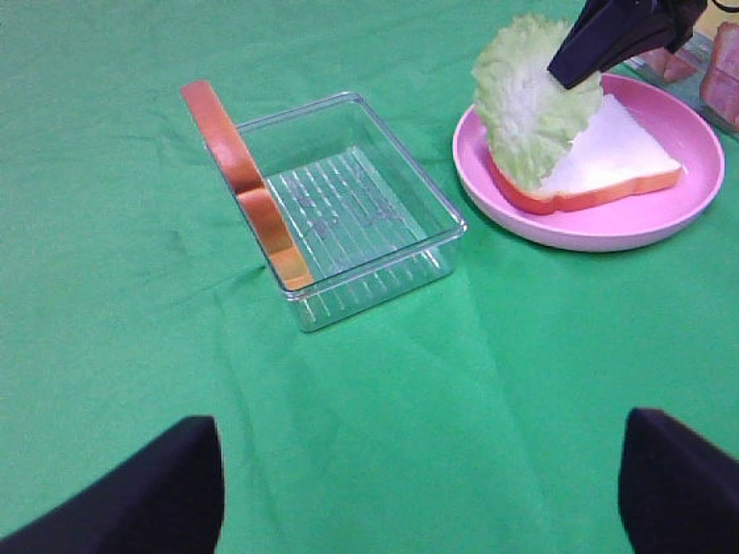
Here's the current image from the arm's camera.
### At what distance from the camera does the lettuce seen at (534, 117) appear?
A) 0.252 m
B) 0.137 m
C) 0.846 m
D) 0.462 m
D)

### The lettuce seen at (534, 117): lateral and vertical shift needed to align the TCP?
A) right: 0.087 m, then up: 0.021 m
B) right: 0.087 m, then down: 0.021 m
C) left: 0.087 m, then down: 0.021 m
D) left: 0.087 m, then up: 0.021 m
A)

